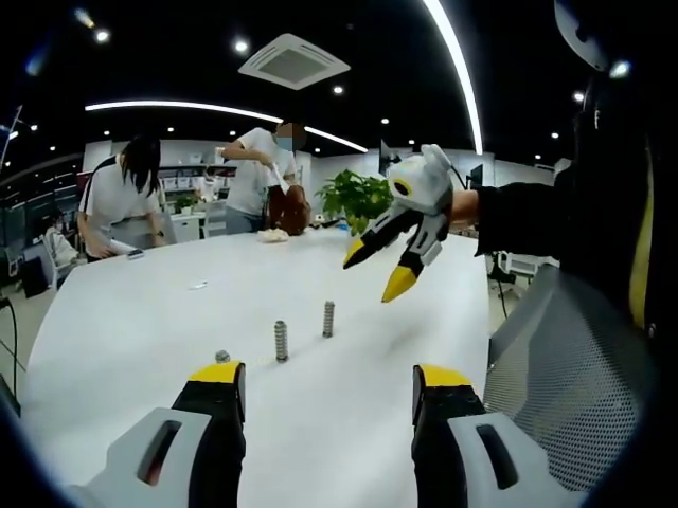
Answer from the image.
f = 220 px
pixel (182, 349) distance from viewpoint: 250 mm
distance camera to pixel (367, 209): 860 mm
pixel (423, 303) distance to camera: 457 mm
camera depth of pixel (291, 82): 2122 mm
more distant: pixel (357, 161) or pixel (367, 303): pixel (357, 161)
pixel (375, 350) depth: 299 mm
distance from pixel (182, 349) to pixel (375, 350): 281 mm
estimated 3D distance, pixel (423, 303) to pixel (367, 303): 127 mm
